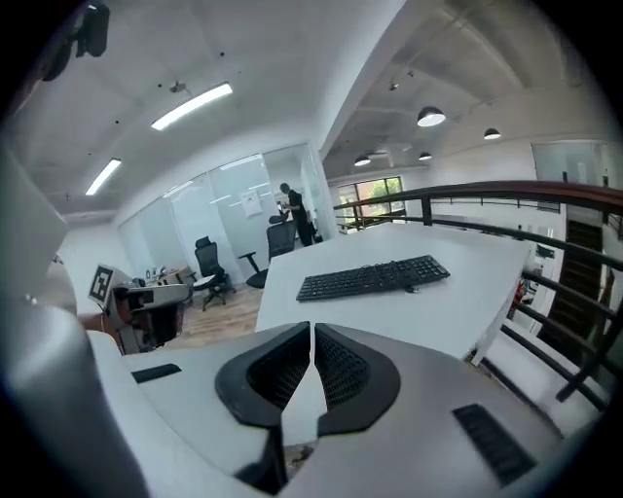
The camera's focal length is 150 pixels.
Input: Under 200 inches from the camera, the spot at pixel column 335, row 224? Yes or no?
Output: yes
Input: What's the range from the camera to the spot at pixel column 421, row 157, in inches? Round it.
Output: roughly 165 inches
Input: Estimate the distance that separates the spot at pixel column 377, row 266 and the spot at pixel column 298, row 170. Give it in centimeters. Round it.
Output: roughly 282 centimeters
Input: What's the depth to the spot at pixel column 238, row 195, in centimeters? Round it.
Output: roughly 252 centimeters
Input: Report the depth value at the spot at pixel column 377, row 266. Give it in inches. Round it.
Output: roughly 18 inches
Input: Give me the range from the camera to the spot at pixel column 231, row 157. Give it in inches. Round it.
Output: roughly 91 inches
